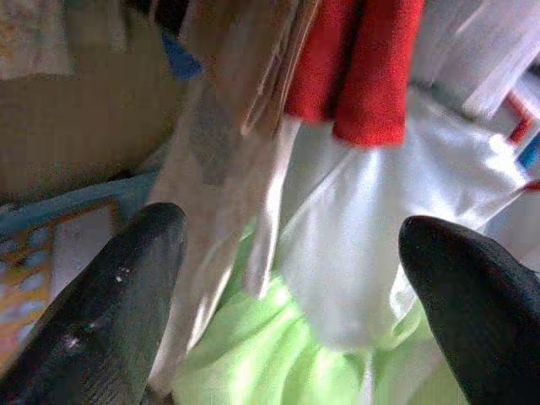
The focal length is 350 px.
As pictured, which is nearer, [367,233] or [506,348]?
[506,348]

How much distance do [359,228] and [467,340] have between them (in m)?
0.253

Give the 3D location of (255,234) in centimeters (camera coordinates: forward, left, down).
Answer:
(25.5, 1.4, 2.5)

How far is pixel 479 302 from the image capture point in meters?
0.068

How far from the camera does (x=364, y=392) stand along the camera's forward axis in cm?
32.5

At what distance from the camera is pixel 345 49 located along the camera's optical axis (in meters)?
0.131

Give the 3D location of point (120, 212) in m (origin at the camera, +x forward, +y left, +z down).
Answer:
(0.583, 0.262, 0.018)

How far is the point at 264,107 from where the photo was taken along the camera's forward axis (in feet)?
0.494

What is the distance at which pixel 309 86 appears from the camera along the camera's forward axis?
13.5 centimetres

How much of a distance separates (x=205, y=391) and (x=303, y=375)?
0.092m

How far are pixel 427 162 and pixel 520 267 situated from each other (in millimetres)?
240

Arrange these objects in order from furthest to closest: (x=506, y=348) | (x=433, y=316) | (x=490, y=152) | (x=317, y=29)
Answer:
(x=490, y=152) > (x=317, y=29) > (x=433, y=316) > (x=506, y=348)

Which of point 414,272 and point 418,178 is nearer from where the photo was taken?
point 414,272

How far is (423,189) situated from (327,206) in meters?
0.094

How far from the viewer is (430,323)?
0.292 ft

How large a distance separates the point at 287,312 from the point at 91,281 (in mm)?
303

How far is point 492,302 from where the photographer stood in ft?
0.212

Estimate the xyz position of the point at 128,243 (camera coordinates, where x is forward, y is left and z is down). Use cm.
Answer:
(7.3, 3.1, 0.9)

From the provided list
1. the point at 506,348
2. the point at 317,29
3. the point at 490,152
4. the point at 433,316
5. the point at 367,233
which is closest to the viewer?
the point at 506,348

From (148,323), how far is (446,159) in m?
0.272

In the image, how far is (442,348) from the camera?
8.3cm

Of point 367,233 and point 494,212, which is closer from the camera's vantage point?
point 494,212

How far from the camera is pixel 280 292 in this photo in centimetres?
36.0
